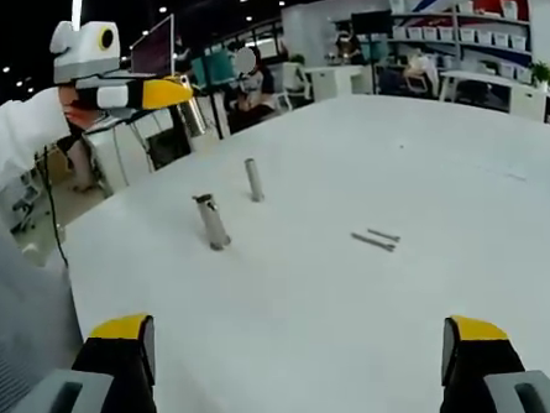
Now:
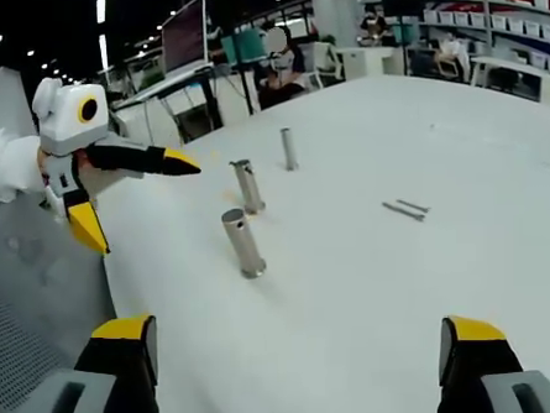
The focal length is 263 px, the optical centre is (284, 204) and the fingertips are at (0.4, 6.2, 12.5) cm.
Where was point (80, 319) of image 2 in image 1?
[49, 346]
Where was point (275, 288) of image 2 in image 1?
[249, 318]
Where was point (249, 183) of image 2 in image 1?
[212, 220]
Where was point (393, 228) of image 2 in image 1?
[363, 259]
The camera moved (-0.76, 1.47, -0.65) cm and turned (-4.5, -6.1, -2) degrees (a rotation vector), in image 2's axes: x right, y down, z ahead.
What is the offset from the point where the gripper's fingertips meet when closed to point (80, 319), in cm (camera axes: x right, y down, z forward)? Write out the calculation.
In image 1: (49, 346)
Lens distortion: too large to triangulate
Depth by eye ≈ 18.7 cm
Right of the camera ≈ -20.7 cm
Down from the camera ≈ 11.7 cm
From the fingertips = (right, down, depth) - fingertips = (-20.7, 11.7, 18.7) - (0.4, 6.2, 12.5) = (-21.1, 5.5, 6.2) cm
Would the fingertips close on that exact spot? no
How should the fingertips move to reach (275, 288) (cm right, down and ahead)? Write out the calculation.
In image 1: (249, 318)
Lens distortion: too large to triangulate
Depth by eye ≈ 22.0 cm
Right of the camera ≈ -0.9 cm
Down from the camera ≈ 7.3 cm
From the fingertips = (right, down, depth) - fingertips = (-0.9, 7.3, 22.0) - (0.4, 6.2, 12.5) = (-1.3, 1.1, 9.5) cm
Would the fingertips close on that exact spot? no
